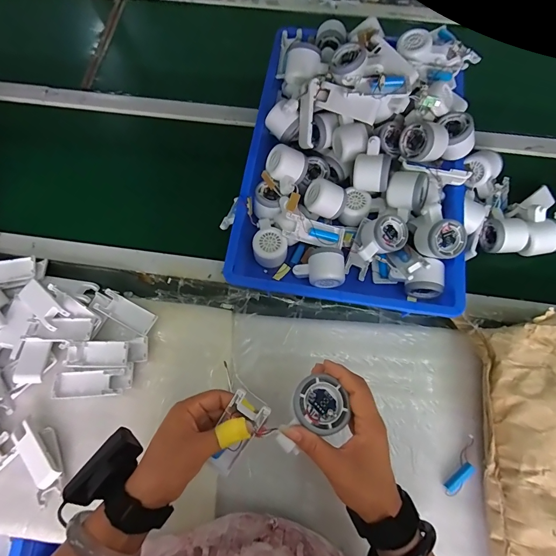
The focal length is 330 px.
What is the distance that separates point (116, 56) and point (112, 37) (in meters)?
0.047

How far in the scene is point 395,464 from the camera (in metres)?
0.493

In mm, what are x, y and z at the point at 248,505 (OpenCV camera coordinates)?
(-41, 318, 469)

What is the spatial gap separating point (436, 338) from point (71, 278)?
2.041 ft

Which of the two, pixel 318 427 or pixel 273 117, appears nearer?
pixel 318 427

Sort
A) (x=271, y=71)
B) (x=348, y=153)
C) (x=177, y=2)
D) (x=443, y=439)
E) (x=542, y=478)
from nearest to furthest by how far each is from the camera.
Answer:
1. (x=542, y=478)
2. (x=443, y=439)
3. (x=348, y=153)
4. (x=271, y=71)
5. (x=177, y=2)

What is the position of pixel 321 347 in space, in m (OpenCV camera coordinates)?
(0.070, 0.113, 0.543)

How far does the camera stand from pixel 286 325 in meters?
0.556

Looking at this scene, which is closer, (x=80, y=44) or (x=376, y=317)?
(x=376, y=317)

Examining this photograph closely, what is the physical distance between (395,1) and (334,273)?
728mm

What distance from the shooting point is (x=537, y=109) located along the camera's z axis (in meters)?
0.684

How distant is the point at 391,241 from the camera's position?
53.0cm

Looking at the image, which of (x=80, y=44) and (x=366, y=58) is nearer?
(x=366, y=58)

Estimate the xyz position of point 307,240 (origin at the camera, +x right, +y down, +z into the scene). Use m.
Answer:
(0.048, -0.063, 0.553)

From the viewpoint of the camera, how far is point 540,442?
42.6 centimetres

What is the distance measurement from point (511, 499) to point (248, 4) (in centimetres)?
107.5

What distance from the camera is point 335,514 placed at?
0.472m

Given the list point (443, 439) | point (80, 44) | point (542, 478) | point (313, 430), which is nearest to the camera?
point (313, 430)

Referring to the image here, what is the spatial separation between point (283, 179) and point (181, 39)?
0.552 m

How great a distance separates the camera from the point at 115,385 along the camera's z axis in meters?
0.520

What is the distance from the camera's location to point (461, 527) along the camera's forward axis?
45.8cm

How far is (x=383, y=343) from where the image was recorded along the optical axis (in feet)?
1.777

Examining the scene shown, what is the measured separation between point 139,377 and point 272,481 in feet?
0.828
